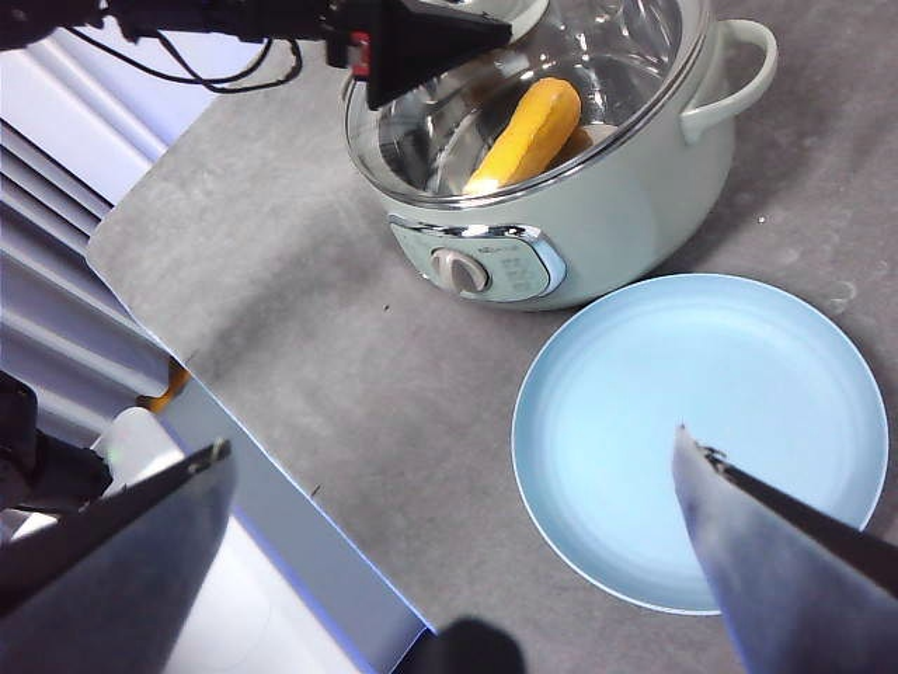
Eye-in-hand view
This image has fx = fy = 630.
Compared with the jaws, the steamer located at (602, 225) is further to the right in the image.
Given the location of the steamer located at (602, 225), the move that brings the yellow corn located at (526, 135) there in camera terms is 3.6 centimetres to the right, 7.5 centimetres down and 7.2 centimetres back.
